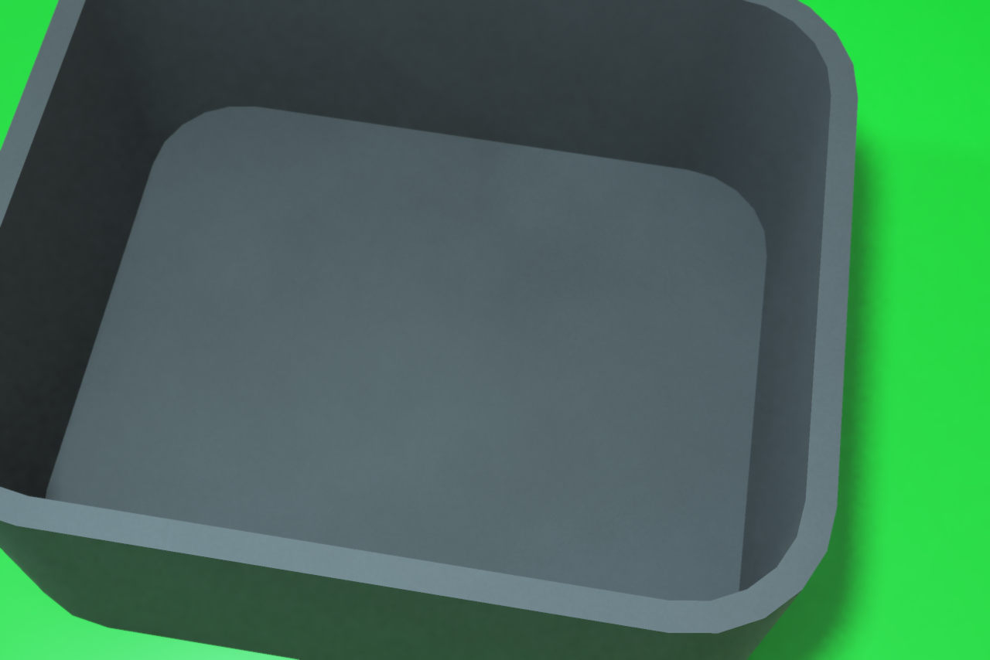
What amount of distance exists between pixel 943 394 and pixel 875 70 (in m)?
0.104

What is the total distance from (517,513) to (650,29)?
12.2 centimetres

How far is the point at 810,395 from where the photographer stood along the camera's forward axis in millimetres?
275

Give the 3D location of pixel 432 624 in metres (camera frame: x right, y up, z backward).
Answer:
(-0.012, -0.059, -0.274)

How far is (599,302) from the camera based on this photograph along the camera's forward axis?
14.30 inches

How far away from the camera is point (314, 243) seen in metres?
0.369

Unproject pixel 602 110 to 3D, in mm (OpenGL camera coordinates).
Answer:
(29, 58, -364)

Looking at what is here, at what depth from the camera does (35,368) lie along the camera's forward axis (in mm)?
318

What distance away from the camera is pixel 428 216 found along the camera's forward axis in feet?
1.227

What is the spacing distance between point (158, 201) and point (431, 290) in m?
0.079

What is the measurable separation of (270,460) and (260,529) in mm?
18

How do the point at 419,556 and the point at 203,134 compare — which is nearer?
the point at 419,556

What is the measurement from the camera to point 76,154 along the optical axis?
1.059ft

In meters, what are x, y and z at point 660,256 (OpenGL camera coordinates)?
(0.044, 0.020, -0.370)

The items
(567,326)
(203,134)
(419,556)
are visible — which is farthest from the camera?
(203,134)

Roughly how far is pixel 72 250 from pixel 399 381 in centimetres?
8.6

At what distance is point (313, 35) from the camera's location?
0.356 m

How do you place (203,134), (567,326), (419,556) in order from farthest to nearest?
(203,134), (567,326), (419,556)

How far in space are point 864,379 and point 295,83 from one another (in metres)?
0.172

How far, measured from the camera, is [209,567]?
0.262 meters

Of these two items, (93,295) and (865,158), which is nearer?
(93,295)

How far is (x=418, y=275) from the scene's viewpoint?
1.200 ft

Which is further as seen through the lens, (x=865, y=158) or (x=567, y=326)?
(x=865, y=158)
